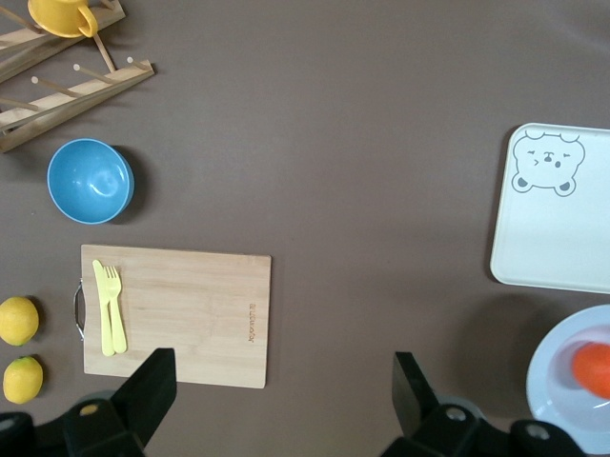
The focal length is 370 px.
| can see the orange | Yes |
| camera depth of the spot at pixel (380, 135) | 60.7 centimeters |
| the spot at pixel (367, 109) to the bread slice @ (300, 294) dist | Not visible |
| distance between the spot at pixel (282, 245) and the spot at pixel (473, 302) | 34.3 centimeters |
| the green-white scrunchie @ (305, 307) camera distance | Green-white scrunchie not found |
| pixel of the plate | (562, 377) |
